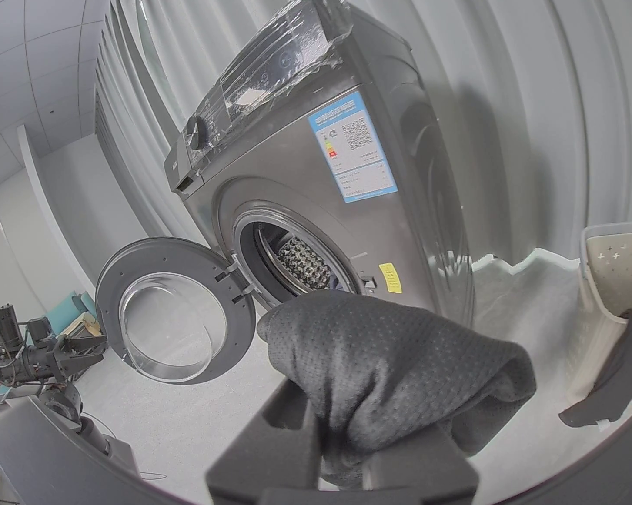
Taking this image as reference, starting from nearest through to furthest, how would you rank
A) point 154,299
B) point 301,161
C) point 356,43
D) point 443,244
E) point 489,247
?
point 356,43 → point 301,161 → point 443,244 → point 154,299 → point 489,247

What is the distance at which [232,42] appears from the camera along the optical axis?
0.718 m

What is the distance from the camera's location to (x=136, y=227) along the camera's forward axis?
3.261m

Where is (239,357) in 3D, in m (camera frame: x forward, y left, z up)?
(0.649, 0.233, -0.318)

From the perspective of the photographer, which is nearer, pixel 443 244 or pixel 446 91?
pixel 443 244

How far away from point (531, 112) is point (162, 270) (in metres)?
1.148

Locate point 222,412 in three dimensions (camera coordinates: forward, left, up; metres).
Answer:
(0.793, 0.383, -0.653)

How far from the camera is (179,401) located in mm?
922

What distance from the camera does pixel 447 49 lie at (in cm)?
43.7

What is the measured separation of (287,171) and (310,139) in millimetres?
63

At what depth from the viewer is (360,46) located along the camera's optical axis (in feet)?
0.561

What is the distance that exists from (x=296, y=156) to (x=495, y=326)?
0.757m

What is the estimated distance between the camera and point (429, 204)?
0.273 metres

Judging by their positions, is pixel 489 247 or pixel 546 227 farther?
pixel 489 247

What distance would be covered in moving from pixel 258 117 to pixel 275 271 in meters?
0.438

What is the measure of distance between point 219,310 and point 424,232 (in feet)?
1.810

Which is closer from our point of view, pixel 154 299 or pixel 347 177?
pixel 347 177

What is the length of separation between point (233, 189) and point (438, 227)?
361mm

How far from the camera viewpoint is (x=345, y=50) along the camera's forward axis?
15.8 centimetres

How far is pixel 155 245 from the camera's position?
497 mm

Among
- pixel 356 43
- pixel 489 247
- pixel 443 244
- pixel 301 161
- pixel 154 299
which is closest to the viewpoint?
pixel 356 43

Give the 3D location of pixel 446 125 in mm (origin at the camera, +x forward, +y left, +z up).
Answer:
(573, -409, 395)

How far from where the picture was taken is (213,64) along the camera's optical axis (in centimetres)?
82.3
